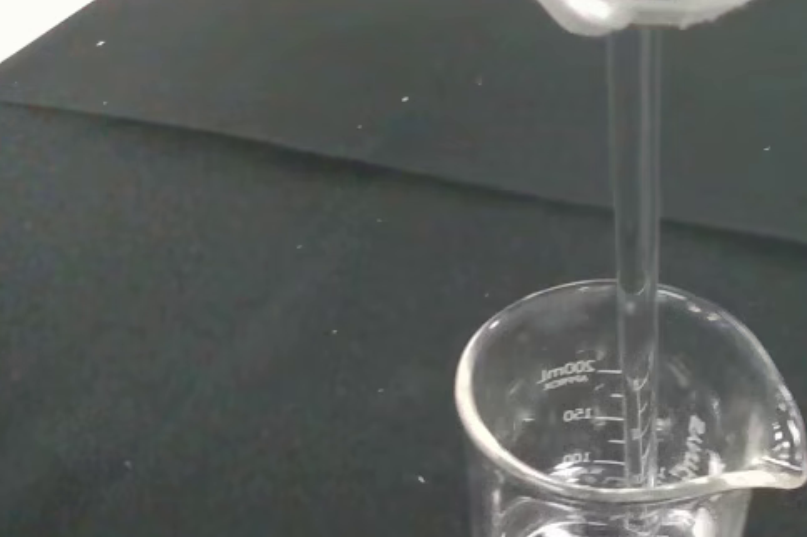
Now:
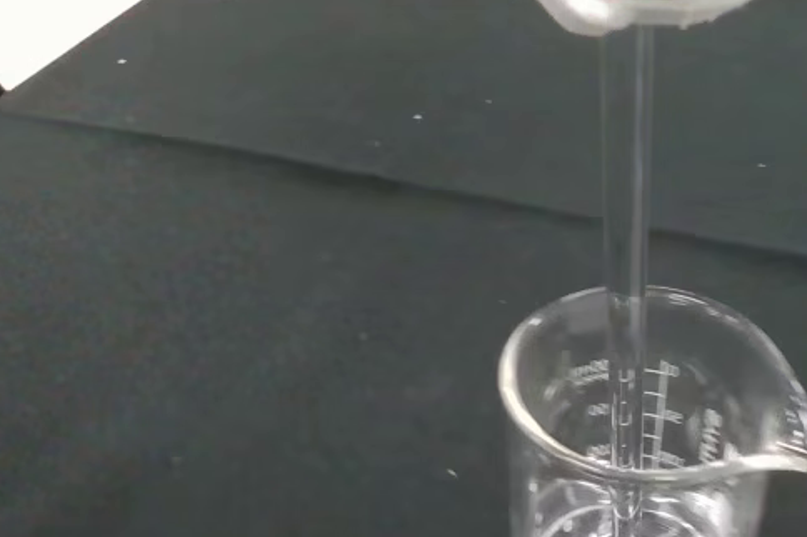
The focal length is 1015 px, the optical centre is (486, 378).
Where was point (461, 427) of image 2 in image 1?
[433, 430]
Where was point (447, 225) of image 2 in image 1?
[429, 214]
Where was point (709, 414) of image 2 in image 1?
[692, 420]
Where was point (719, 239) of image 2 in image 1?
[716, 228]
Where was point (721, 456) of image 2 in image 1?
[703, 466]
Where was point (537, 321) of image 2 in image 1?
[498, 320]
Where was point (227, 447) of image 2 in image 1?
[183, 451]
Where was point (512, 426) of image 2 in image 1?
[467, 438]
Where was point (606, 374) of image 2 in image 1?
[582, 376]
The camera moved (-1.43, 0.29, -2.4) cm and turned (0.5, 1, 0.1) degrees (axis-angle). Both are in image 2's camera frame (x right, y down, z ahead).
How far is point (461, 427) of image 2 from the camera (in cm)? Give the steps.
In image 1: (433, 430)
Lens distortion: small
Without the rotation = (433, 430) rotated by (-0.5, -1, -0.1) degrees = (415, 439)
Disparity in x = 415 − 461 = -46 px
Pixels from centre = 415 − 486 = -71 px
Depth = (focal length × move right − pixels from centre × move ahead) / disparity = (1015 × (-1.43) − (-71) × (-2.4)) / (-46) = (-1451.45 − 170.4) / (-46) = -1621.85 / (-46) = 35.3 cm
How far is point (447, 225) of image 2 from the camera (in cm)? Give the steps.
In image 1: (429, 214)
Lens distortion: small
Without the rotation = (429, 214) rotated by (-0.5, -1, -0.1) degrees = (411, 223)
Disparity in x = 411 − 447 = -36 px
Pixels from centre = 411 − 486 = -75 px
Depth = (focal length × move right − pixels from centre × move ahead) / disparity = (1015 × (-1.43) − (-75) × (-2.4)) / (-36) = (-1451.45 − 180) / (-36) = -1631.45 / (-36) = 45.3 cm
